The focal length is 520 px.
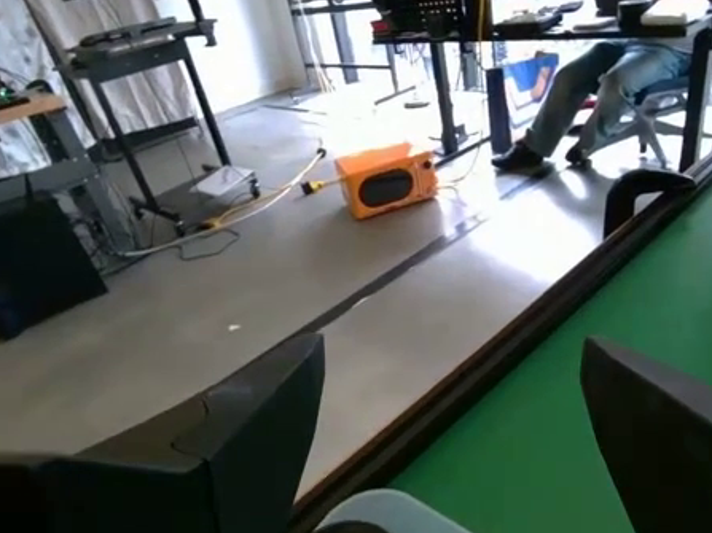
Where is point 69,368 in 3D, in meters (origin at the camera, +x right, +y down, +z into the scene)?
(-1.027, 0.368, 1.960)

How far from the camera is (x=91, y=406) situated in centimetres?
175.0

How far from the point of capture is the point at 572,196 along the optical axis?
89.58 inches

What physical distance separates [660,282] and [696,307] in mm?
39

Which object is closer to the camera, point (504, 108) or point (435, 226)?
point (435, 226)

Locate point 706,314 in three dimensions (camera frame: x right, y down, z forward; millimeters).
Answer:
(254, 35, 348)

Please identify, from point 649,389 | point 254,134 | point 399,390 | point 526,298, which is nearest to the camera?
point 649,389

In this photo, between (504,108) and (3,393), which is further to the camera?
(504,108)

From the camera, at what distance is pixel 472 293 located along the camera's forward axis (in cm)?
181.9

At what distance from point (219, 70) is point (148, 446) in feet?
15.29

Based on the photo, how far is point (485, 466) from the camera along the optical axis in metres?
0.29

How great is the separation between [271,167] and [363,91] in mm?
1327

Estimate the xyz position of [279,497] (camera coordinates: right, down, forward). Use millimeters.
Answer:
(-12, 37, 83)

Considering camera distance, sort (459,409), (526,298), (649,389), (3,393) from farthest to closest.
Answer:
(3,393), (526,298), (459,409), (649,389)

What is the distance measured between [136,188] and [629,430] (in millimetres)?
3399

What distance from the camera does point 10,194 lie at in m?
2.31

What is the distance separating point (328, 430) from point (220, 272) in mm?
1152

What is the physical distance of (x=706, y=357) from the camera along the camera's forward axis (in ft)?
1.04

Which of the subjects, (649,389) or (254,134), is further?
(254,134)

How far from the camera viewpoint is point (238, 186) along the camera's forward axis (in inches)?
113.91

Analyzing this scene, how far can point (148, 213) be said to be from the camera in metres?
3.04

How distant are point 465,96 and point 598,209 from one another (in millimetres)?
1442

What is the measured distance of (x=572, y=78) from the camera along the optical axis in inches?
92.19
